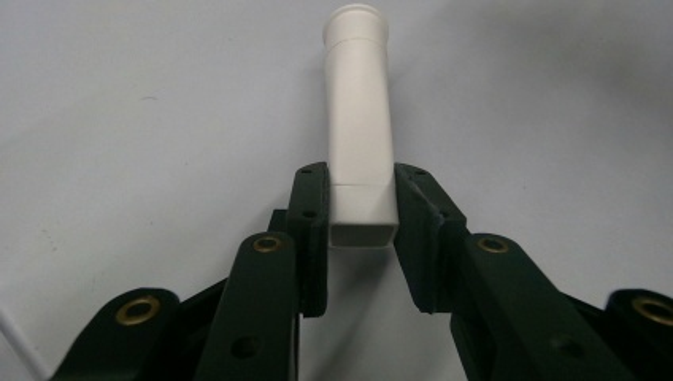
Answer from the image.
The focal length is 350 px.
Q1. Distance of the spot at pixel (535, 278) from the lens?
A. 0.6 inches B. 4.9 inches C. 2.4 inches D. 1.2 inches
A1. C. 2.4 inches

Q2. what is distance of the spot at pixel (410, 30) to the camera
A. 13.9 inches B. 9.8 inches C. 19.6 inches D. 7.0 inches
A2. D. 7.0 inches

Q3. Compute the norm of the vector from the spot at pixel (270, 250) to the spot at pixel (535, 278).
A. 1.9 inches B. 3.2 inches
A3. A. 1.9 inches

